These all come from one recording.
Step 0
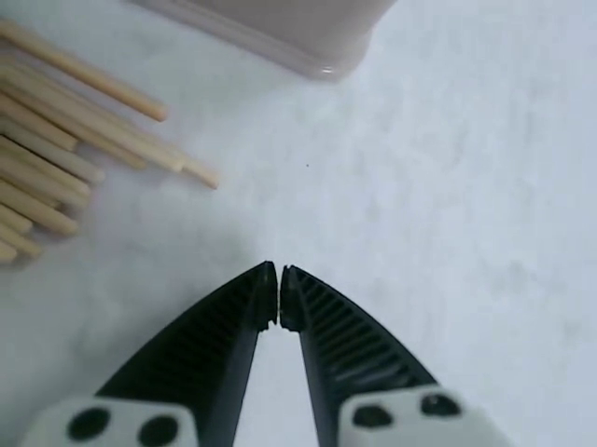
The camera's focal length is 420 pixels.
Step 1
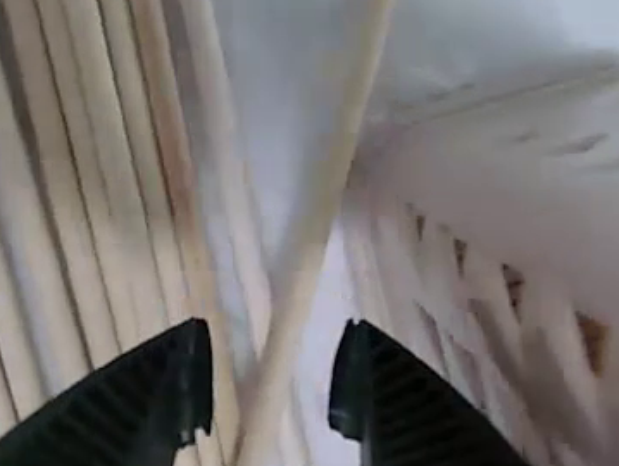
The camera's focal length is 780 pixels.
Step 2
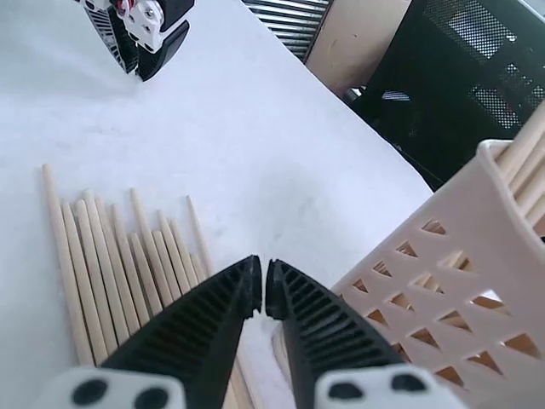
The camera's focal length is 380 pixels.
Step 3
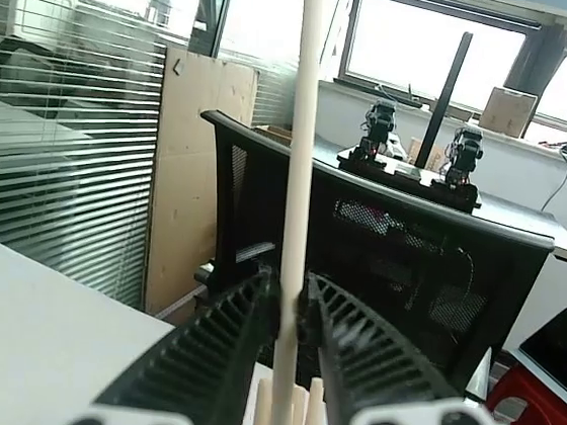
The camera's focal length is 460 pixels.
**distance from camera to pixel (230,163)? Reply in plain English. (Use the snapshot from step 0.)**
I'd say 0.172m.

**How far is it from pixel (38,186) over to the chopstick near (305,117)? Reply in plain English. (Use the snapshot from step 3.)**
Around 0.937m, point to point.

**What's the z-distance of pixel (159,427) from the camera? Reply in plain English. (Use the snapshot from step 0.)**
It's roughly 0.074m from the lens.

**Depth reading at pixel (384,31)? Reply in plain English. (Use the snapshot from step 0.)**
Roughly 0.197m from the viewpoint.

